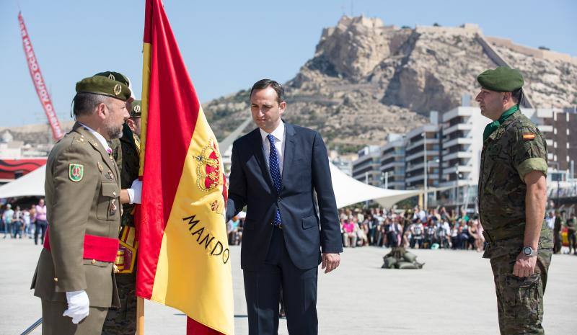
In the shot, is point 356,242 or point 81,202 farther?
point 356,242

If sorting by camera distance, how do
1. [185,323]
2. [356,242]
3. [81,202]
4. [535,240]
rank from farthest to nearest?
[356,242] > [185,323] > [535,240] > [81,202]

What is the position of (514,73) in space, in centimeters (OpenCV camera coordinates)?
(157, -66, 526)

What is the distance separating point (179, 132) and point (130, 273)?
1009 millimetres

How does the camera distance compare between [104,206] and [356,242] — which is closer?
[104,206]

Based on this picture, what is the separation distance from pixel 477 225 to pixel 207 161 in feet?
98.8

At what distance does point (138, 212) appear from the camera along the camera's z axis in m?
5.10

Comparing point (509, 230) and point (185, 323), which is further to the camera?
point (185, 323)

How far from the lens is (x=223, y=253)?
505 cm

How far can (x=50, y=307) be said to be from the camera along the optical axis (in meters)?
4.10

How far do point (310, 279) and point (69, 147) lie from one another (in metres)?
2.02

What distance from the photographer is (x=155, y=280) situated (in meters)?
4.95

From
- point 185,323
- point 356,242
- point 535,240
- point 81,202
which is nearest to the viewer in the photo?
point 81,202

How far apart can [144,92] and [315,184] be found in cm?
138

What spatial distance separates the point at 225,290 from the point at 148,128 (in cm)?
121

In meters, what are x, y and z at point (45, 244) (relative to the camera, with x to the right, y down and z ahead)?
(-1.35, 0.43, 4.23)

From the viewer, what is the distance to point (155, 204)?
16.5 ft

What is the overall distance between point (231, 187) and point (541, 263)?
2.23 m

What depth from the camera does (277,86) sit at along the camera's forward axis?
5.54 meters

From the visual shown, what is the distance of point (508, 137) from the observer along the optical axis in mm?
5023

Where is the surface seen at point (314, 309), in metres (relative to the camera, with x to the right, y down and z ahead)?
(0.19, 1.00, 5.34)

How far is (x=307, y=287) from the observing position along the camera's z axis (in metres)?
5.32

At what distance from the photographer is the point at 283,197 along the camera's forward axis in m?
5.41
